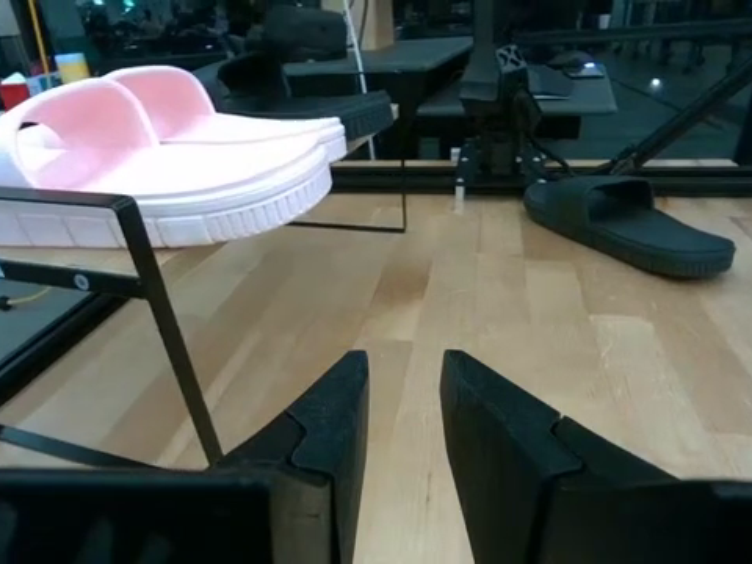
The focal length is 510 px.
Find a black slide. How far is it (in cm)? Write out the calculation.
Location: (594, 209)
Endpoints: (547, 183), (731, 262)
Apparent size = √((731 - 547)² + (262 - 183)²) = 200 px
Real size ≈ 21.3 cm
Distance = focal length · real size / apparent size = 510 · 21.3 / 200 = 54.3 cm
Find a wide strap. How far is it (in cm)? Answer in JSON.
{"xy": [629, 188], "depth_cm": 54.7}
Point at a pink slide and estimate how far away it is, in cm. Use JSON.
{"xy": [218, 190], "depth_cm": 22.0}
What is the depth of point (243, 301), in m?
0.495
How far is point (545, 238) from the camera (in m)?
0.566
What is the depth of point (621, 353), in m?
0.381
